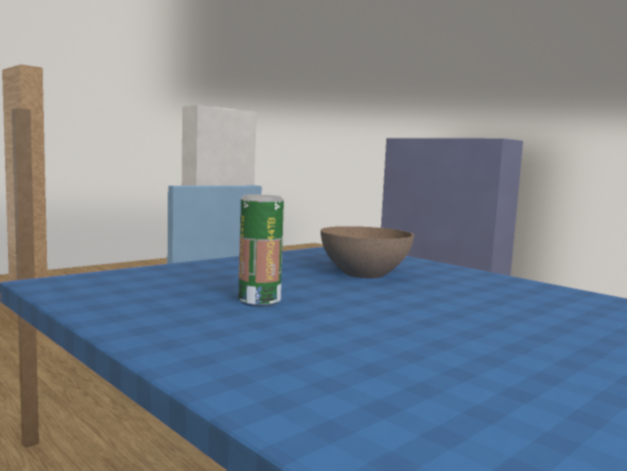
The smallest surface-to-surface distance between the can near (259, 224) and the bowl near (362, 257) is 15.1 centimeters.
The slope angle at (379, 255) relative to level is 66°.
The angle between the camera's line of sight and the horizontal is 8°.
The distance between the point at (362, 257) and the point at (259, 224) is 22.4 centimeters.
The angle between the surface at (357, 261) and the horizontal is 56°.
